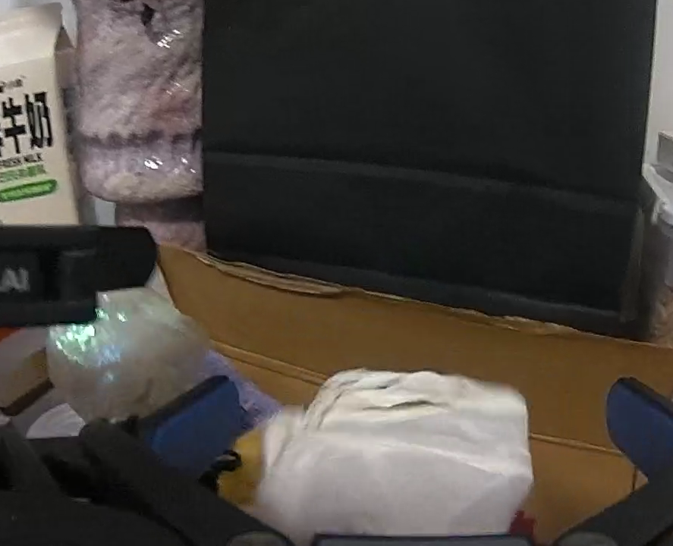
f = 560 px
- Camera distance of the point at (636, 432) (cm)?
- About 10.5 cm from the camera.
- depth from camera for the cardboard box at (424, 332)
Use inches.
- About 10.9 in.
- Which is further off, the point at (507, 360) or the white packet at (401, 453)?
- The point at (507, 360) is farther.
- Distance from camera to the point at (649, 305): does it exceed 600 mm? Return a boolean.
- False
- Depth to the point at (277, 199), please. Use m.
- Approximately 0.326 m.
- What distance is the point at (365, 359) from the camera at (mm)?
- Roughly 302 mm.
